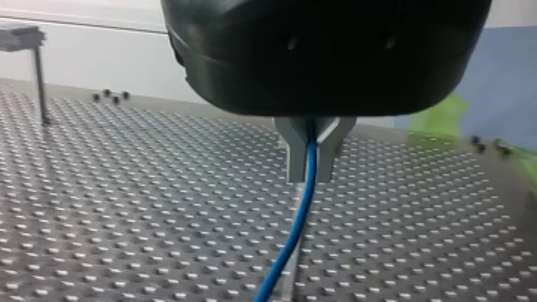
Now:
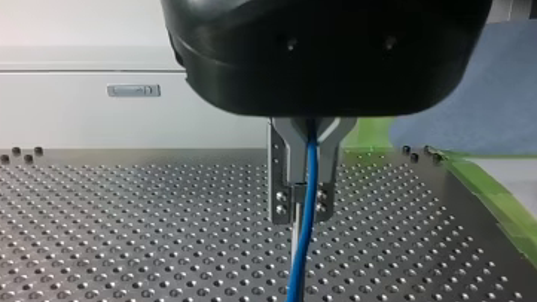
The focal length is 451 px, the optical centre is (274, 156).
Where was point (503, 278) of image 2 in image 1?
[535, 268]
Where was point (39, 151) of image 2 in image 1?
[126, 95]
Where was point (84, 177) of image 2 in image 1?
[157, 121]
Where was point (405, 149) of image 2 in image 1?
[473, 139]
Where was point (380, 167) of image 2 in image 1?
[440, 151]
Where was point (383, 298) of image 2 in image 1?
[401, 261]
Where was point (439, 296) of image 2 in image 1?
[460, 270]
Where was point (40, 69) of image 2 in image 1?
[142, 28]
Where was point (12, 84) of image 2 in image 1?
[117, 39]
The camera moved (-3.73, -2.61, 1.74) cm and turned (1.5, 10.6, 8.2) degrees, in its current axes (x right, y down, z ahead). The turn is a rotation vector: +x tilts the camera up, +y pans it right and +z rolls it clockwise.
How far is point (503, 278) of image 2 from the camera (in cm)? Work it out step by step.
Match in image 1: (535, 268)
Lens distortion: small
With the camera's turn undone = (535, 268) rotated by (-1.5, -10.6, -8.2) degrees = (447, 241)
Shift in x = 447 − 503 = -56 px
Pixels from centre = 447 − 274 = 173 px
Depth = (focal length × move right − pixels from centre × move ahead) ÷ shift = (451 × (-3.73) − 173 × 1.74) ÷ (-56) = (-1682.23 − 301.02) ÷ (-56) = -1983.25 ÷ (-56) = 35.4 cm
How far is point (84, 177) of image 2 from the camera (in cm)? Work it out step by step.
Match in image 1: (157, 121)
Lens distortion: small
With the camera's turn undone = (157, 121) rotated by (-1.5, -10.6, -8.2) degrees = (59, 155)
Shift in x = 59 − 84 = -25 px
Pixels from centre = 59 − 274 = -215 px
Depth = (focal length × move right − pixels from centre × move ahead) ÷ shift = (451 × (-3.73) − (-215) × 1.74) ÷ (-25) = (-1682.23 − (-374.1)) ÷ (-25) = -1308.13 ÷ (-25) = 52.3 cm
